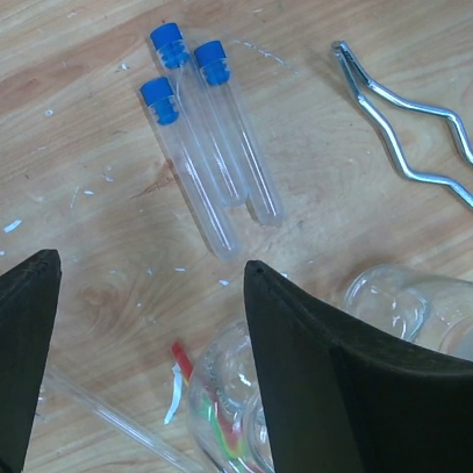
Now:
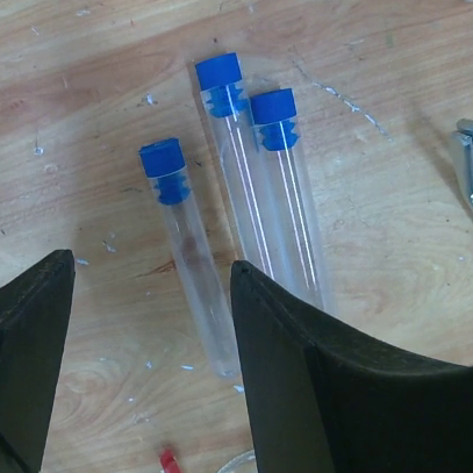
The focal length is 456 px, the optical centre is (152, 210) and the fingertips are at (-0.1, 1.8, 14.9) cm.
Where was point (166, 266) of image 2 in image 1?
[151, 187]
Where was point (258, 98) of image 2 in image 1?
[197, 49]
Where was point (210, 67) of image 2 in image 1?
[159, 34]
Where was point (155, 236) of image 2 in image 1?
[141, 165]
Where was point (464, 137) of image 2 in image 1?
[336, 52]
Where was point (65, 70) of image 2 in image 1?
[63, 54]
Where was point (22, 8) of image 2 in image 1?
[30, 17]
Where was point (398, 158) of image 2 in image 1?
[304, 84]
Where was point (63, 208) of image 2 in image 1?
[70, 152]
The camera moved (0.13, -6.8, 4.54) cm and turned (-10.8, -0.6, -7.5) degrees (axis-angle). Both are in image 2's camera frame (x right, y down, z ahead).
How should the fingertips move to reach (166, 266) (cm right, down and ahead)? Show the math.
Match in image 1: (151, 187)
Lens distortion: small
With the camera's turn undone = (151, 187) rotated by (10.8, 0.6, 7.5) degrees = (165, 100)
Disparity in y = 100 − 266 = -166 px
Pixels from centre = 100 − 210 = -110 px
Depth = (focal length × move down − pixels from centre × move ahead) ÷ disparity = (456 × (-6.8) − (-110) × 4.54) ÷ (-166) = (-3100.8 − (-499.4)) ÷ (-166) = -2601.4 ÷ (-166) = 15.7 cm
Right of the camera = (x − centre x) × depth ÷ focal length = (166 − 152) × 15.7 ÷ 456 = 0.5 cm
Down from the camera = (y − centre y) × depth ÷ focal length = (266 − 210) × 15.7 ÷ 456 = 1.9 cm
Offset = (right, down, depth) − fingertips = (0.5, 1.9, 15.7) − (-0.1, 1.8, 14.9) = (0.6, 0.1, 0.8) cm
Between the fingers? yes
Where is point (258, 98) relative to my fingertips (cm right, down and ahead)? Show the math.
Match in image 1: (197, 49)
Lens distortion: small
With the camera's turn undone = (197, 49) rotated by (10.8, 0.6, 7.5) degrees = (235, -47)
Disparity in y = -47 − 98 = -145 px
Pixels from centre = -47 − 210 = -257 px
Depth = (focal length × move down − pixels from centre × move ahead) ÷ disparity = (456 × (-6.8) − (-257) × 4.54) ÷ (-145) = (-3100.8 − (-1166.78)) ÷ (-145) = -1934.02 ÷ (-145) = 13.3 cm
Right of the camera = (x − centre x) × depth ÷ focal length = (258 − 152) × 13.3 ÷ 456 = 3.1 cm
Down from the camera = (y − centre y) × depth ÷ focal length = (98 − 210) × 13.3 ÷ 456 = -3.3 cm
Offset = (right, down, depth) − fingertips = (3.1, -3.3, 13.3) − (-0.1, 1.8, 14.9) = (3.2, -5.1, -1.6) cm
Between the fingers? no
